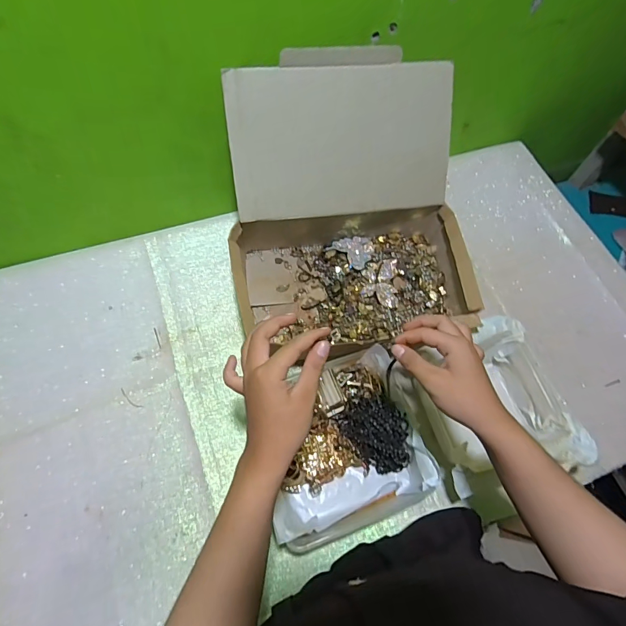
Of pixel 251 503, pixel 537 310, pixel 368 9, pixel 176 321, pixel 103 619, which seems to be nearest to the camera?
pixel 251 503

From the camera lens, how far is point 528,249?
0.703m

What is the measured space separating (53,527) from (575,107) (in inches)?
44.18

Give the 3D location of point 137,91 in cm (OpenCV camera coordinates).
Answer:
(-21.4, -26.9, 47.4)

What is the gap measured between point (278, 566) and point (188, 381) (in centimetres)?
26.8

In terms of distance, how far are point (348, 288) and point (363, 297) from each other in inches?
1.13

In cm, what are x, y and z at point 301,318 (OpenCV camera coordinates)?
(-1.8, 0.8, 60.9)

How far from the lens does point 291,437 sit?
330 mm

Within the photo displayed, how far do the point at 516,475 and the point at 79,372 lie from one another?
1.870 feet

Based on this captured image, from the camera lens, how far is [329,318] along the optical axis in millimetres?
604

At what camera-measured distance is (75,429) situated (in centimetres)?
53.8

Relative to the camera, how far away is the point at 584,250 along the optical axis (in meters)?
0.687

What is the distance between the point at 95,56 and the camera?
0.429 meters

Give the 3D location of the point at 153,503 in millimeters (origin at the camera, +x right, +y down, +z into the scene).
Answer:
(-203, 243, 498)

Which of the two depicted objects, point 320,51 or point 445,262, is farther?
point 445,262

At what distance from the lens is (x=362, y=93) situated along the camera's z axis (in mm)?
533

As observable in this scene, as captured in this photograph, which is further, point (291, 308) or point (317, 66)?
point (291, 308)

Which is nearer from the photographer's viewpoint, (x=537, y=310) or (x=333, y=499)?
(x=333, y=499)

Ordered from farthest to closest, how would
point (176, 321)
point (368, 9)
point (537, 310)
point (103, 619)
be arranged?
point (537, 310) > point (176, 321) > point (368, 9) > point (103, 619)

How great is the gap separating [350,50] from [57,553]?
2.330ft

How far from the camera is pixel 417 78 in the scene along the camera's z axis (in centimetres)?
52.4

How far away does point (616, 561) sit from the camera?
0.311m

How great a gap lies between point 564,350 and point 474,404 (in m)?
0.390
